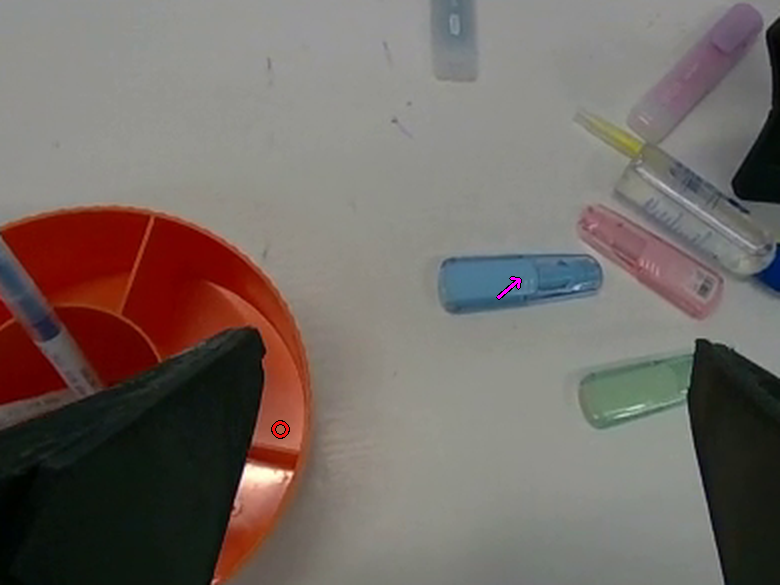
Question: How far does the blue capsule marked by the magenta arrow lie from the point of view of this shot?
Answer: The depth is 39.5 centimeters.

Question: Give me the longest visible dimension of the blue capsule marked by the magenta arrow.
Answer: It measures roughly 8.7 centimeters.

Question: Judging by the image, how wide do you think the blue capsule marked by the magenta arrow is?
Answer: My estimate is 2.5 centimeters.

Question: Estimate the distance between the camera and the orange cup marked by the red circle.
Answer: That's 33.2 centimeters.

